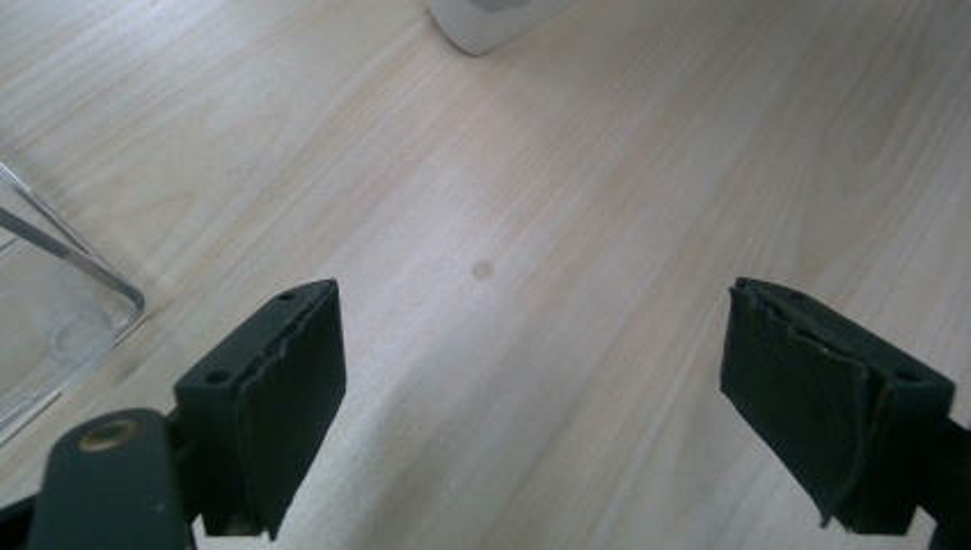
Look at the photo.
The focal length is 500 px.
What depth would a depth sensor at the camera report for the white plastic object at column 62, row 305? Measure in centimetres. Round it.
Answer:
About 14 centimetres
